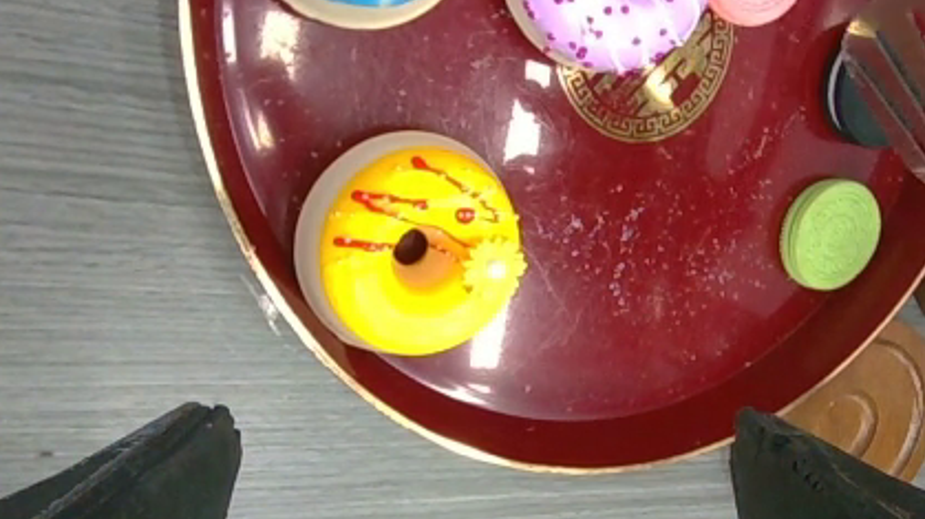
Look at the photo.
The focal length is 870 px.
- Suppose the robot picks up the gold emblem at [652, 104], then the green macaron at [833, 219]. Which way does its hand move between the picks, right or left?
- Right.
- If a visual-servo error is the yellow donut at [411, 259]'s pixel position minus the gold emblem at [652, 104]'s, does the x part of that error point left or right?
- Left.
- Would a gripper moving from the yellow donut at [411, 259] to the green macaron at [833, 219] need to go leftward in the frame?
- No.
